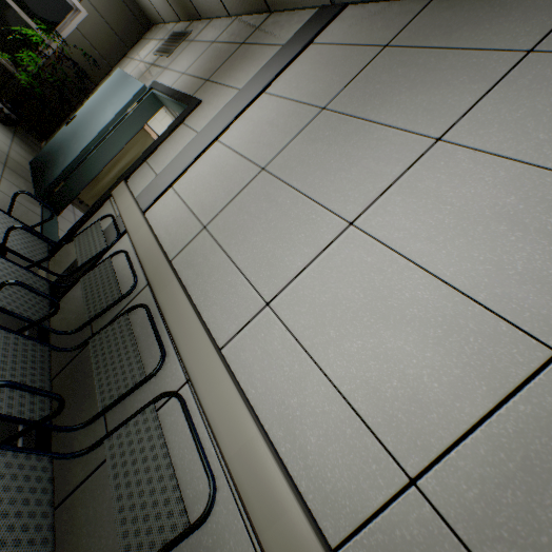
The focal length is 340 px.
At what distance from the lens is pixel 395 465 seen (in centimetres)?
89

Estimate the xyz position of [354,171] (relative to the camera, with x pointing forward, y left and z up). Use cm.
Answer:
(160, -36, 48)

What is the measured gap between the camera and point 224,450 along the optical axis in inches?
44.0

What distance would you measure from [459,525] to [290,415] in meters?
0.53

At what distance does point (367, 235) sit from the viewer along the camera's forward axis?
1.36 metres

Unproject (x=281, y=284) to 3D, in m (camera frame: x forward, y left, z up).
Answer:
(1.46, -0.02, -0.04)

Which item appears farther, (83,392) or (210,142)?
(210,142)

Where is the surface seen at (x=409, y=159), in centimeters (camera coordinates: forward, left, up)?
(146, -56, 48)

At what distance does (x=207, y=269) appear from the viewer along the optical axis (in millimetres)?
1796

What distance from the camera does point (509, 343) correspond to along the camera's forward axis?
918 millimetres

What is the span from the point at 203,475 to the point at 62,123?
8.08m

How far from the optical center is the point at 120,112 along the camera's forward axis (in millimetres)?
4328

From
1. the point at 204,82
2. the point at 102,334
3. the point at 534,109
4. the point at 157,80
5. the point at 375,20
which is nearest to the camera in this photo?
the point at 534,109

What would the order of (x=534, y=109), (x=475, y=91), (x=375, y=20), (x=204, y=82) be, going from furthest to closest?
(x=204, y=82)
(x=375, y=20)
(x=475, y=91)
(x=534, y=109)

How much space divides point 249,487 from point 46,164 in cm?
539

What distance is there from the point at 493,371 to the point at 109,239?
2605 mm

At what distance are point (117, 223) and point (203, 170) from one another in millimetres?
868

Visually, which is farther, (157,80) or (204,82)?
(157,80)

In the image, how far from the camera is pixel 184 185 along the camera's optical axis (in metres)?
2.46

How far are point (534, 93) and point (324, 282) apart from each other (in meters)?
1.03

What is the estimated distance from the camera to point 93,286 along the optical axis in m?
2.15

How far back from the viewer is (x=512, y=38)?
152cm

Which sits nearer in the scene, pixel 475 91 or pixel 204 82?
pixel 475 91
